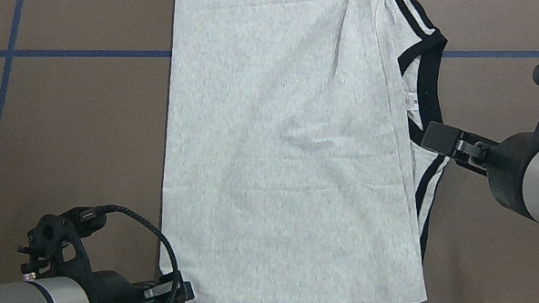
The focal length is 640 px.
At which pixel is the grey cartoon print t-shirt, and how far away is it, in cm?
(299, 176), 82.7 cm
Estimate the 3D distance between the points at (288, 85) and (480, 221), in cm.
31.1
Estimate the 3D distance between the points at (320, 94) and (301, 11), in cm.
13.1
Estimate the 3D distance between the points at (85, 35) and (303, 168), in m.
0.37
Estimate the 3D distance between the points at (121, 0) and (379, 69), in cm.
38.9
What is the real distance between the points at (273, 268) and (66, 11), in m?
0.48
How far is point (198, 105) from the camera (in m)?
0.86
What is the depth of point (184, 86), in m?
0.86
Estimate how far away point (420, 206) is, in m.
0.81
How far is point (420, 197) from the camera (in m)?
0.82
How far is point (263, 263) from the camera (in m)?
0.78
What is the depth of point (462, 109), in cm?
87.1
